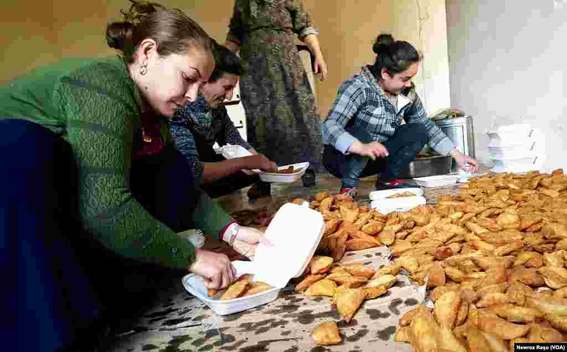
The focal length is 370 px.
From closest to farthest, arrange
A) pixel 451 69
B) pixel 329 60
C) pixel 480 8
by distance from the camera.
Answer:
pixel 480 8, pixel 451 69, pixel 329 60

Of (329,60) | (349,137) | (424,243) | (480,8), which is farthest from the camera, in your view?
(329,60)

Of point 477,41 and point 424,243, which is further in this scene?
point 477,41

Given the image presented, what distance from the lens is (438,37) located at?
3.27 m

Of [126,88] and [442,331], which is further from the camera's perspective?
[126,88]

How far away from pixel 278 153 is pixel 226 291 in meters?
2.06

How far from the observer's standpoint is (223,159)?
2.19 meters

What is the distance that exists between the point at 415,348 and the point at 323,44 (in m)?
3.70

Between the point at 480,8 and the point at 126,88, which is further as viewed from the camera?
the point at 480,8

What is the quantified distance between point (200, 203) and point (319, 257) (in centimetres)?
40

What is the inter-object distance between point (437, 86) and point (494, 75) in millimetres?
852

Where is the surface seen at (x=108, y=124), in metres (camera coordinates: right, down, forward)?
(-0.33, -0.10, 0.70)

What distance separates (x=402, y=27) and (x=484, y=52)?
3.44 feet

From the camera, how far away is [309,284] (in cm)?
96

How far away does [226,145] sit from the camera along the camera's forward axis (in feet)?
6.99

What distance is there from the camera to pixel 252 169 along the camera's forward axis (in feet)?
6.27

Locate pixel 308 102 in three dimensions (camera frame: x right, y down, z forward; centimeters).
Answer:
(19, -57, 288)

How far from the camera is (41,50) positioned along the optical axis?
14.2ft

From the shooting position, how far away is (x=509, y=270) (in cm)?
85

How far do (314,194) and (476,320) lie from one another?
169 centimetres

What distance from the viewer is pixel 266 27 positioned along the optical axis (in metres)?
2.69

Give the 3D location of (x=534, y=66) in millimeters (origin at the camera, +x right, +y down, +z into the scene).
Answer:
(1358, -591, 2010)

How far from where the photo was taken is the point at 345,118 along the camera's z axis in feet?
6.79
